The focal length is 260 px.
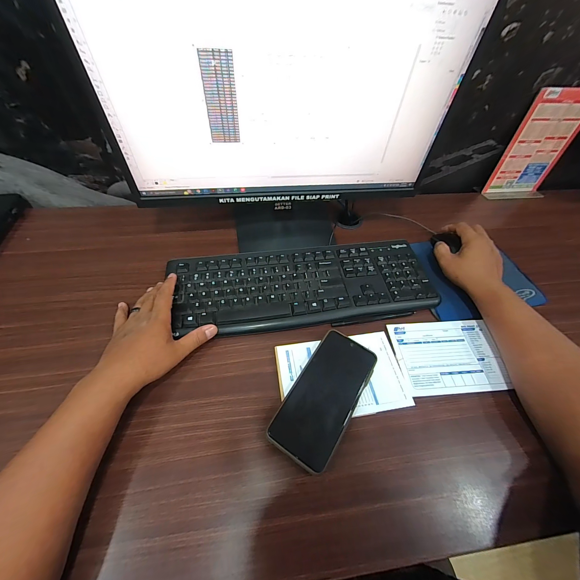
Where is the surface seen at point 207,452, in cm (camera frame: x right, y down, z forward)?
(-9.5, 18.8, 30.0)

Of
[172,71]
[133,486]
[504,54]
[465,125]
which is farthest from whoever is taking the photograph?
[465,125]

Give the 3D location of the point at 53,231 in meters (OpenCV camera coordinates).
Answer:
(-0.451, -0.111, 0.497)

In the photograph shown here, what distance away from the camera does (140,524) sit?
26.2cm

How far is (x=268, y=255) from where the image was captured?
0.460 meters

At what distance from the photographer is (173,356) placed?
332 mm

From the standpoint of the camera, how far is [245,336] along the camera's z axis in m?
0.390

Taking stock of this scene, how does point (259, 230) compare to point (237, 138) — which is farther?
point (259, 230)

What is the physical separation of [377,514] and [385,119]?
0.507m

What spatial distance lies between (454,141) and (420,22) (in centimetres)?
32.7

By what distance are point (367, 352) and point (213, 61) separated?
413mm

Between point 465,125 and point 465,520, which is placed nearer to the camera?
point 465,520

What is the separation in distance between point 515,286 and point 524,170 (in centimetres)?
34.7

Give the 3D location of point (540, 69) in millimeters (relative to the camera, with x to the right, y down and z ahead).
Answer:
(462, -406, 479)

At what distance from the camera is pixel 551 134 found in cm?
56.8

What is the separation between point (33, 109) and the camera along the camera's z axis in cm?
42.8

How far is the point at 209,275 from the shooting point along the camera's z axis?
42.8cm

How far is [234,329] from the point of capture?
0.381 meters

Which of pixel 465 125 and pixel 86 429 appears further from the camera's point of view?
pixel 465 125

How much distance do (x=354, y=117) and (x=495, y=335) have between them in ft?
1.246

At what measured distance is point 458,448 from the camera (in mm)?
315

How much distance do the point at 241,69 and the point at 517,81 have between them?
0.530 m

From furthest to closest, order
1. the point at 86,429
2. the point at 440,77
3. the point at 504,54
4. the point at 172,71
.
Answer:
the point at 504,54
the point at 440,77
the point at 172,71
the point at 86,429
